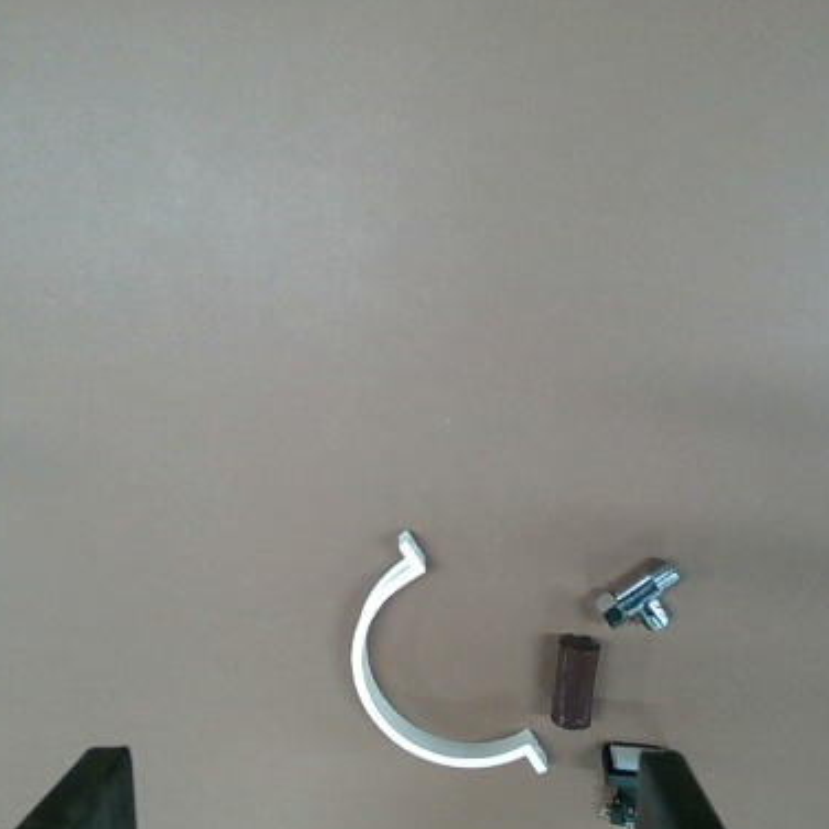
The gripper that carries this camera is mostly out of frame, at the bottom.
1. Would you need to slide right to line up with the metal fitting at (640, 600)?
yes
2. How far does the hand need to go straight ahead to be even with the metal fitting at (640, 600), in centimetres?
The along-axis distance from the fingertips to the metal fitting at (640, 600) works out to 41.9 cm.
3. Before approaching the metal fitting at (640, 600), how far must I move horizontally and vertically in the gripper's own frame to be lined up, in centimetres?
The alignment correction needed for the metal fitting at (640, 600) in gripper coordinates is 14.8 cm right and 6.0 cm down.
